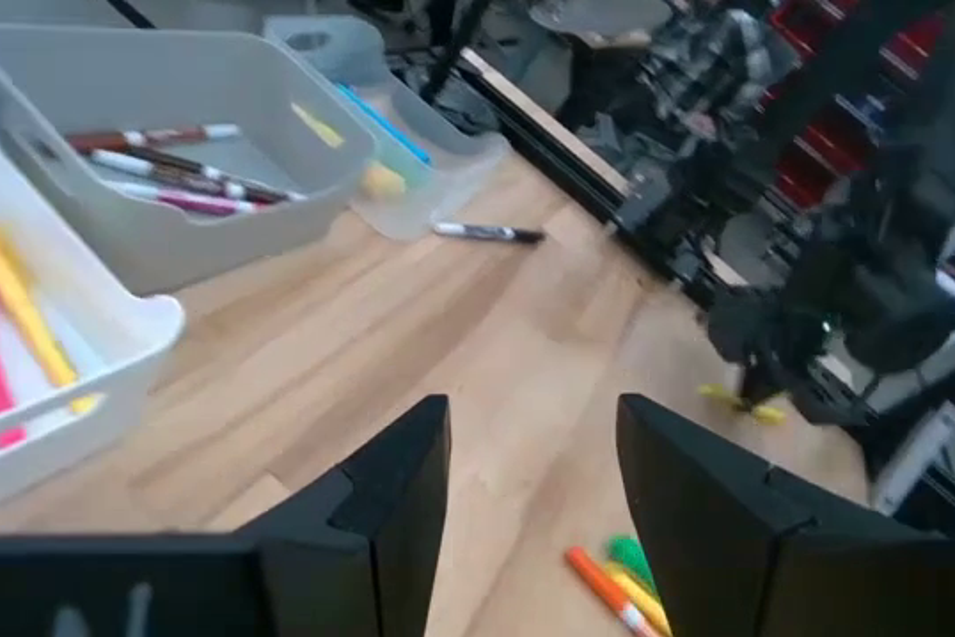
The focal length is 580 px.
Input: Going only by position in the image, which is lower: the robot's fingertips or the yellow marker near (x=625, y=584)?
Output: the yellow marker near (x=625, y=584)
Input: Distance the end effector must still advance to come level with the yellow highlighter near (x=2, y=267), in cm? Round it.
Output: 17 cm
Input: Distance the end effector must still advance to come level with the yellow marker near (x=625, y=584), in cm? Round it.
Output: 19 cm
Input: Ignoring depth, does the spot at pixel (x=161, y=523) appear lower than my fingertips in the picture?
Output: yes
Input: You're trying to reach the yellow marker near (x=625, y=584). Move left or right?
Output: right
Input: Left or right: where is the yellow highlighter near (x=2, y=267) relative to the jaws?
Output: left
